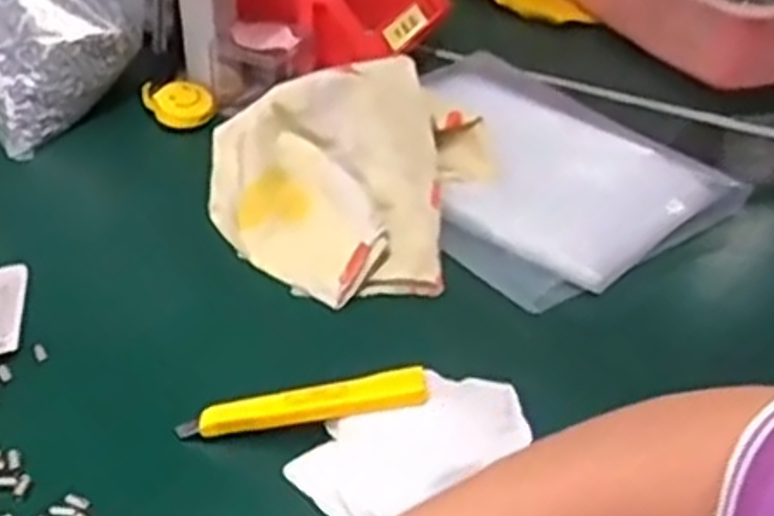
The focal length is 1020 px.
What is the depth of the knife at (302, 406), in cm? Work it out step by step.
Edge pixels: (176, 430), (427, 384)
True size across the line of sight ≈ 12.9 cm
Size in pixels = √((427 − 176)² + (430 − 384)²) = 255 px
Distance from the camera = focal length × true size / size in pixels = 1020 × 12.9 / 255 = 51.6 cm
